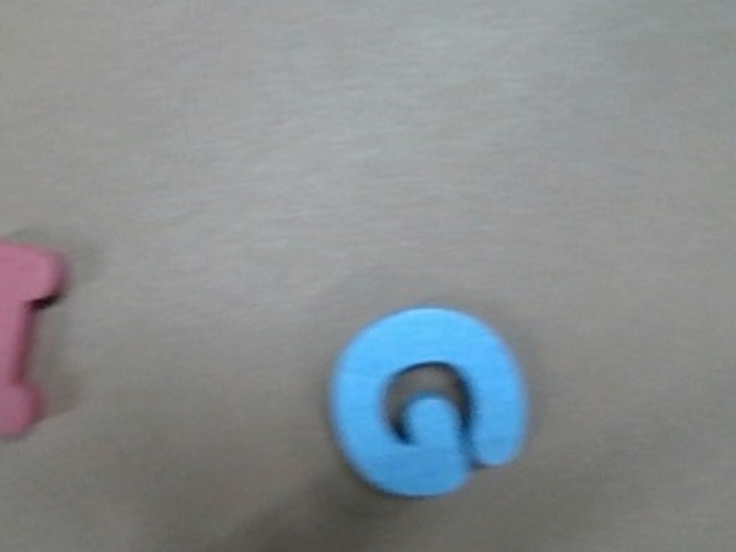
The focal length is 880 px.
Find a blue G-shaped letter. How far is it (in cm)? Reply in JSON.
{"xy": [441, 446], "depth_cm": 14.8}
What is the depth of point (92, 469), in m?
0.156
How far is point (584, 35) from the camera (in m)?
0.151
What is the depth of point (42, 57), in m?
0.152
